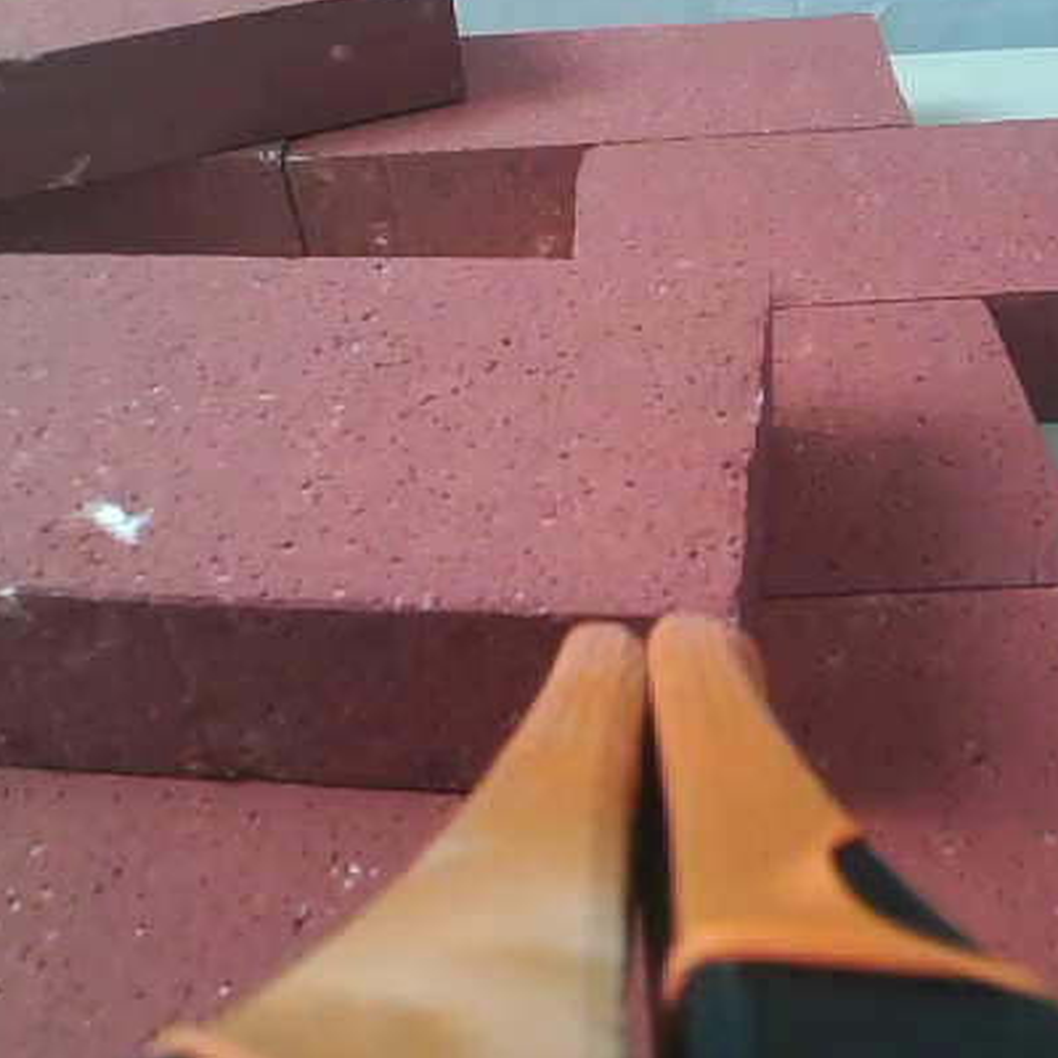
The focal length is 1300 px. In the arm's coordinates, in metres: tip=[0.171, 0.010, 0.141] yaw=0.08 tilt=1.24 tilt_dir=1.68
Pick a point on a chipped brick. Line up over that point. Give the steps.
Chipped brick: pixel (295, 441)
Where the gripper would land: below the image
Gap right in the image ≈ -0.077 m
Gap up in the image ≈ 0.125 m
Image right, in the arm's axes = (cos(yaw), sin(yaw)) = (cos(0.08), sin(0.08)) = (0.997, 0.080)
Image up, in the arm's axes = (-sin(yaw), cos(yaw)) = (-0.080, 0.997)
Move = gap right × image right + gap up × image up = -0.077 × (0.997, 0.080) + 0.125 × (-0.080, 0.997) = (-0.087, 0.118) m
New position = tip + move = (0.171, 0.010) + (-0.087, 0.118) = (0.084, 0.128) m
Length of the move = √((-0.087)² + 0.118²) = 0.147 m
Lined up before the move (within 0.02 m)? 0.147 ≥ 0.02, so no
